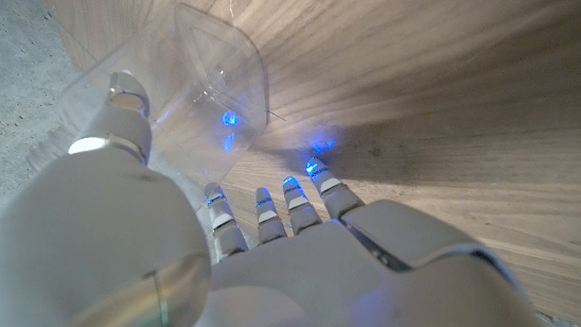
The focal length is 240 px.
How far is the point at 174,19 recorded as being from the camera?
0.13m

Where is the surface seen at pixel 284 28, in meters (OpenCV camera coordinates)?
(-0.003, -0.054, 0.108)

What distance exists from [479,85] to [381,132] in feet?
0.13

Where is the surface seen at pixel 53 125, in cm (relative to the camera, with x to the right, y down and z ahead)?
(-55.0, -8.1, 50.1)

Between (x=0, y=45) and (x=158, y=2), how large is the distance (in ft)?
1.93

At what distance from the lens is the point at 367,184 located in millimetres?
145

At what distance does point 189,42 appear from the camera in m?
0.14

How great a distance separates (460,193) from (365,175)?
0.144 feet

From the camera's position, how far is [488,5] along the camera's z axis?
2.85 inches

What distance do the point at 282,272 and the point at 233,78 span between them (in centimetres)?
10.9

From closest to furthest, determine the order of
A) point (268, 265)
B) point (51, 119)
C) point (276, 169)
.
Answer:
point (268, 265) → point (276, 169) → point (51, 119)

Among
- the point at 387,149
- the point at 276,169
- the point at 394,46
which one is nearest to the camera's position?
the point at 394,46

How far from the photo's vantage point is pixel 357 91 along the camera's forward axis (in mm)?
111

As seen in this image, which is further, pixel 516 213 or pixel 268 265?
pixel 516 213

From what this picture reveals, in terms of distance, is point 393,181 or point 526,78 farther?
point 393,181

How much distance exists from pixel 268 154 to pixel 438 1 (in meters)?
0.13

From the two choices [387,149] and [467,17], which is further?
[387,149]

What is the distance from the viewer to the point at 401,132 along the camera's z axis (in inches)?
4.41

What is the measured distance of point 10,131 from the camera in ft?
1.48

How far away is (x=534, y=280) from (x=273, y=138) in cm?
15.4

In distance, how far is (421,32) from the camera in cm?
8.4

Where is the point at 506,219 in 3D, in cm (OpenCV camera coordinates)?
(9.1, 2.2, 11.0)

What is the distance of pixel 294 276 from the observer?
0.06m
